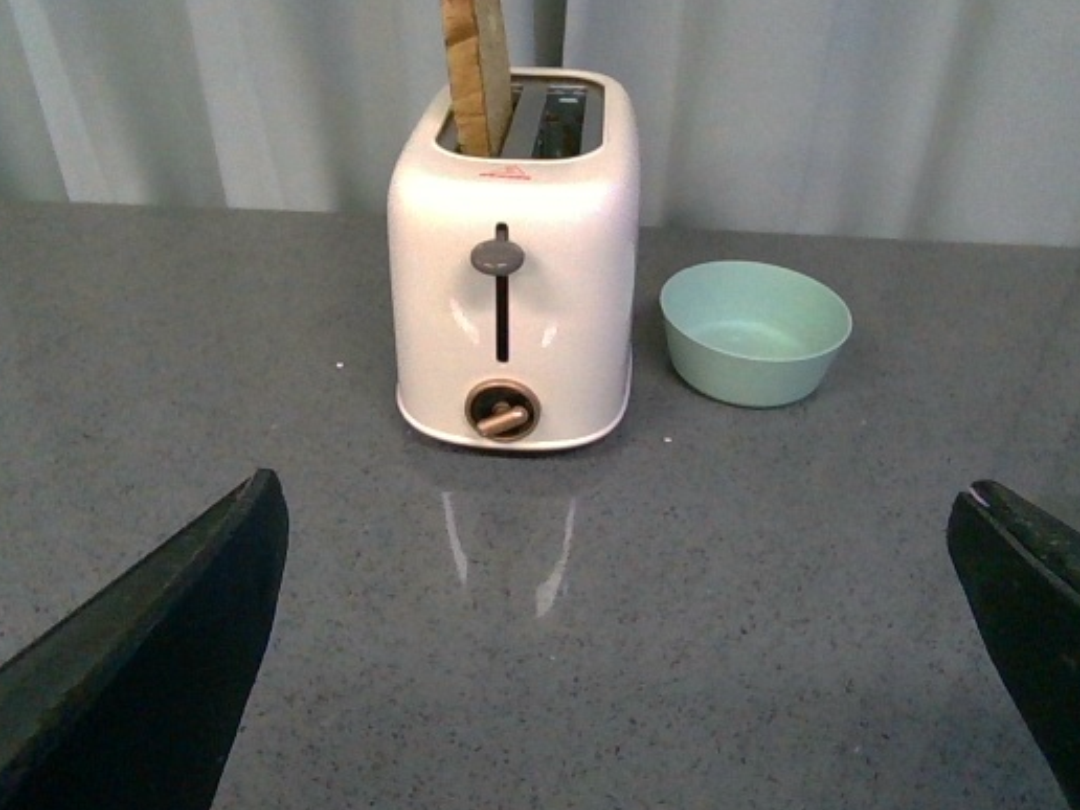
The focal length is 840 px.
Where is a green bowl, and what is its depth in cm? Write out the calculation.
Location: (758, 329)
Endpoints: (668, 334), (848, 334)
Size in pixels = 848 − 668 = 180 px
Real size ≈ 11.4 cm
Distance from the camera = focal length × real size / size in pixels = 840 × 11.4 / 180 = 53.2 cm
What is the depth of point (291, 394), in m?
0.524
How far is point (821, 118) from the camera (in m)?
0.681
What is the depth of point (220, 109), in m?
0.712
